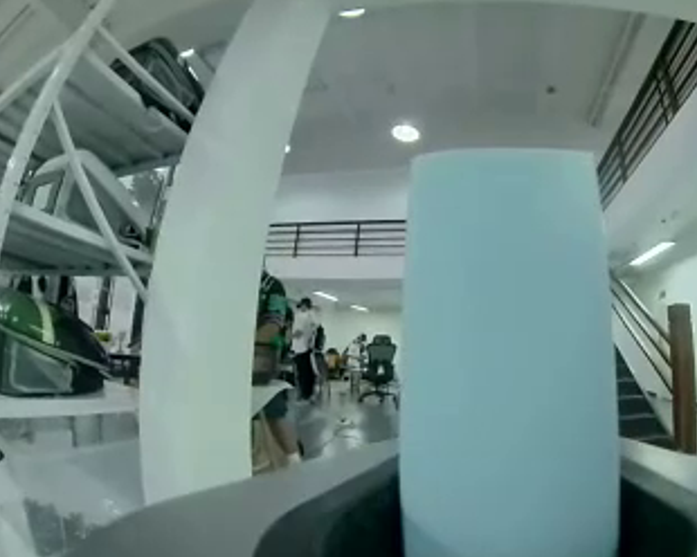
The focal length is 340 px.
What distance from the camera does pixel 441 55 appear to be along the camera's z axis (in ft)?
16.417

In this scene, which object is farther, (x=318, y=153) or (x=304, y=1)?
(x=318, y=153)

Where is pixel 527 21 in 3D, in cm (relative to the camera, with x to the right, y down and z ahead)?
(238.3, -409.5, 398.9)

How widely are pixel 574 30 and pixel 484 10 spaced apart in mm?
1538

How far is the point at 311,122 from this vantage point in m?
7.174

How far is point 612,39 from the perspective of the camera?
3.609 meters

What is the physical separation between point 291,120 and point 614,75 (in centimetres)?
628.5

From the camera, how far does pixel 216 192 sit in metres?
1.039

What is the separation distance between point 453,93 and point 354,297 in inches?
186.43

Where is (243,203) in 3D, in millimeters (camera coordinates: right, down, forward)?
(-332, -228, 1123)

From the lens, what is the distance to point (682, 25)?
58.19 inches

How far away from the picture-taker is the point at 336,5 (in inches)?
53.60

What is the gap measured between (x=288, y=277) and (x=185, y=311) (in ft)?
22.708

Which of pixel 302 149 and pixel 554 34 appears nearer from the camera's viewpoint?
pixel 554 34

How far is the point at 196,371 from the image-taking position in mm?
970

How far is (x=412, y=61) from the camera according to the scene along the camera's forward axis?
5.270m

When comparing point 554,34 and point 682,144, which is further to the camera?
point 554,34
